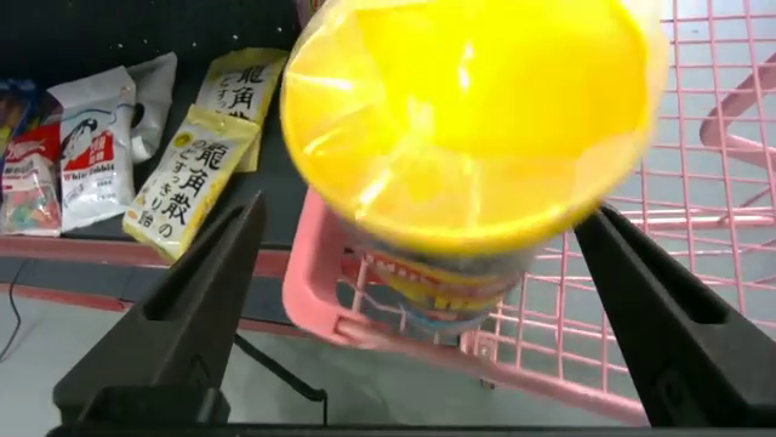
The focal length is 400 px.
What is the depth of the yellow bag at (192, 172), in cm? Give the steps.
True size ≈ 18.3 cm
Opposite edges: (149, 244), (227, 117)
Size in the image = √((227 − 149)² + (244 − 117)²) = 149 px
Depth = focal length × true size / size in the image = 400 × 18.3 / 149 = 49.1 cm
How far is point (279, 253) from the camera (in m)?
0.431
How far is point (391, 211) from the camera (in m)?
0.063
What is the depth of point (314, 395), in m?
0.870
